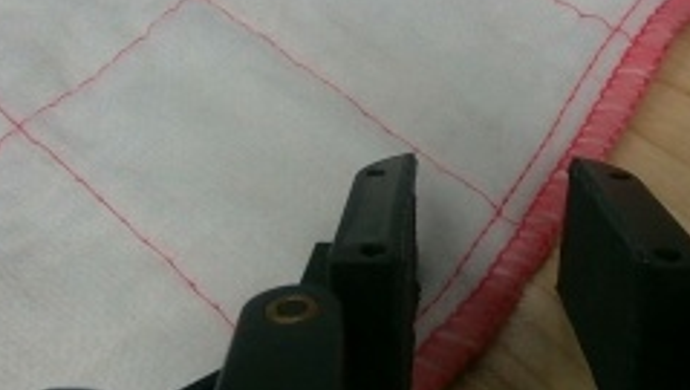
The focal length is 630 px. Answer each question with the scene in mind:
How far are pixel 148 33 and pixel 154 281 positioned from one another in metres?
0.058

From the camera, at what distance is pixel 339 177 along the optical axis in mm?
121

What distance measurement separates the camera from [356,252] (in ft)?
0.232

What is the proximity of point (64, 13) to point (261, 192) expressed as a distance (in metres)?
0.068

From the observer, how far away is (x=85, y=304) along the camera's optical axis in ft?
0.381

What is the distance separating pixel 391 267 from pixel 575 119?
0.070 m

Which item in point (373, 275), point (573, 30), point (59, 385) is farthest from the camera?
point (573, 30)

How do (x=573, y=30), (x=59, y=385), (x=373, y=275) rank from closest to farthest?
(x=373, y=275), (x=59, y=385), (x=573, y=30)

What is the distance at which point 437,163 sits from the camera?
12.0 cm

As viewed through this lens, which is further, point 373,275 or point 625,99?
point 625,99

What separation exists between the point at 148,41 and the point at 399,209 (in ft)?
0.289

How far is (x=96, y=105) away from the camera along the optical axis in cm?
13.6

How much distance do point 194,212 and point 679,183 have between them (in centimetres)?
9.2

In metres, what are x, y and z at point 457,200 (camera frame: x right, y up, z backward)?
(0.021, -0.001, -0.116)

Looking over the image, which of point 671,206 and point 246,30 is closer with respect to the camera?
point 671,206

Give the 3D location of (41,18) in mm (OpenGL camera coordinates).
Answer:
(-67, 39, -149)

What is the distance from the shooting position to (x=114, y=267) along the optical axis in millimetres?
119

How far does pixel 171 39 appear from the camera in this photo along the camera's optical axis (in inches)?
5.60

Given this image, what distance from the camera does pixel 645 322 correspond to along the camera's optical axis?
68mm

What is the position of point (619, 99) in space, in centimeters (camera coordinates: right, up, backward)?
(5.6, 1.9, -12.1)

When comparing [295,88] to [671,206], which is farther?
[295,88]

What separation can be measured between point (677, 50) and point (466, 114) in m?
0.048

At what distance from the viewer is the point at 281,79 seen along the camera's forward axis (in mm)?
134
